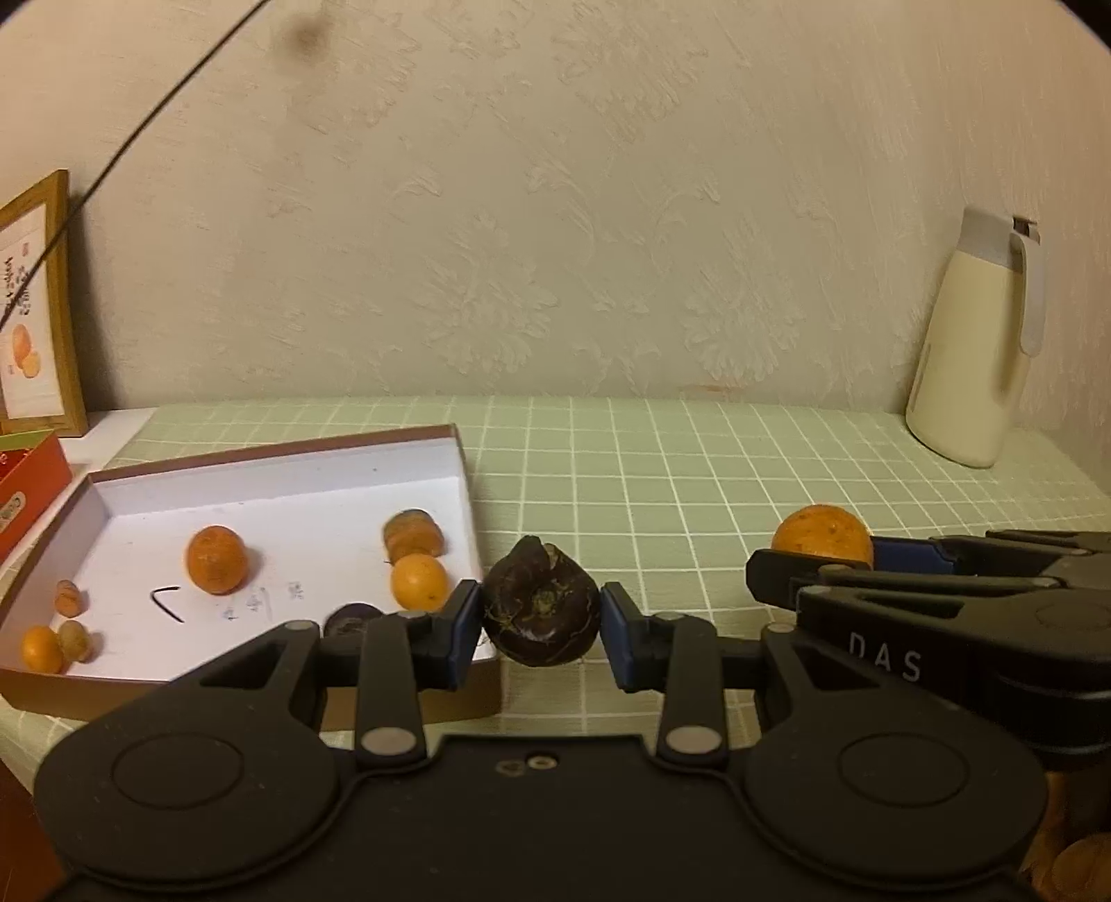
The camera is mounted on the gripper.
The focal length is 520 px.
**Question:** Name the side of the mandarin at pixel column 217, row 559 where the dark brown round fruit at pixel column 542, row 611 isn't, left or right.
**Answer:** left

**Question:** Suppose the camera faces due south. Is the dark brown round fruit at pixel column 542, row 611 on the east or west side of the cream jug?
**Answer:** east

**Question:** If the camera's view of one object were obstructed by the other after lining them up, which would be getting obstructed, the mandarin at pixel column 217, row 559 or the dark brown round fruit at pixel column 542, row 611?
**Answer:** the mandarin

**Question:** If this shot were displayed unmirrored, unlike a selfie preview, is the cream jug on the right or left of the mandarin at pixel column 217, row 559?
**Answer:** right

